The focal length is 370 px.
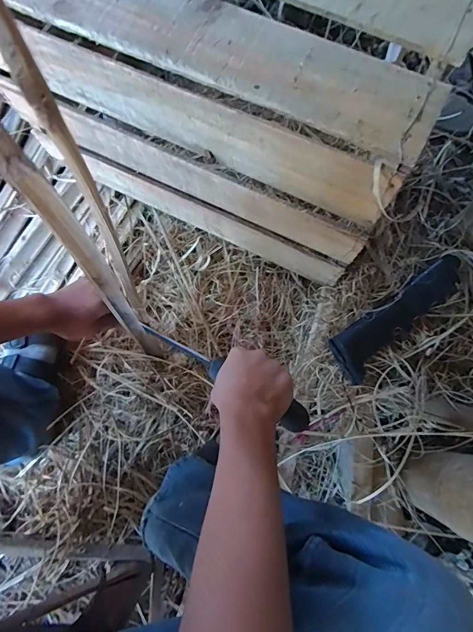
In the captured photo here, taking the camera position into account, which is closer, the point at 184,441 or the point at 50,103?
the point at 50,103

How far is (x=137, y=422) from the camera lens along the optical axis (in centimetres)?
63.7

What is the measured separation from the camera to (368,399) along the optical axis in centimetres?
55.3

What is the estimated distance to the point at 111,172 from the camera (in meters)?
0.65

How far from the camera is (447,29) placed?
343 mm

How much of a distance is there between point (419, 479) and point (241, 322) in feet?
1.21

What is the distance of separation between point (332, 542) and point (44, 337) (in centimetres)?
55.6

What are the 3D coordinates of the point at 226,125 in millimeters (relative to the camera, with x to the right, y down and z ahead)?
(-11, -198, 377)

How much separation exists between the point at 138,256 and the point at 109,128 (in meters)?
0.27

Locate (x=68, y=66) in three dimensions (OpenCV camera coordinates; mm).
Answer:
(-190, -283, 409)

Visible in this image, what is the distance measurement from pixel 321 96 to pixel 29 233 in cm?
62.6

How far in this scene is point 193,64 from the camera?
346mm

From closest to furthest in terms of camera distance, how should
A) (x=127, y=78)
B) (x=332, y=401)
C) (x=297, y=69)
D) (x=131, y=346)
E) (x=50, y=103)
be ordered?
(x=50, y=103) → (x=297, y=69) → (x=127, y=78) → (x=332, y=401) → (x=131, y=346)

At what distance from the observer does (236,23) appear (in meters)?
0.35

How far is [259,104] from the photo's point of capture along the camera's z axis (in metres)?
0.34

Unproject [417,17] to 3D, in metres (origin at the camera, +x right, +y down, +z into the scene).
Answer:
(0.175, -0.288, 0.349)

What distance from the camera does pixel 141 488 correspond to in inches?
25.51

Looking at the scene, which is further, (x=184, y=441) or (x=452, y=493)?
(x=184, y=441)

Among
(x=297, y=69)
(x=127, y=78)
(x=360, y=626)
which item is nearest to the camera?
(x=360, y=626)

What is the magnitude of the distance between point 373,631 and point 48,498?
0.59 meters

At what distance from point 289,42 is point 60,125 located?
0.26 m

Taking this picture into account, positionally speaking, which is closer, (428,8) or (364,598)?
(364,598)

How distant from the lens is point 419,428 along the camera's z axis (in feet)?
1.69
